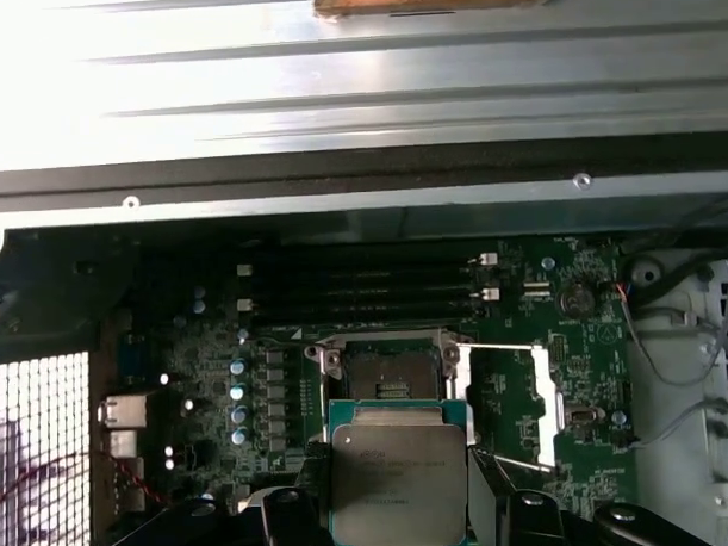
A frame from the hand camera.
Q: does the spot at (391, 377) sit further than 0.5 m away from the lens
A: No.
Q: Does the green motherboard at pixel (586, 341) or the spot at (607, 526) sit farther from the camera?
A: The green motherboard at pixel (586, 341).
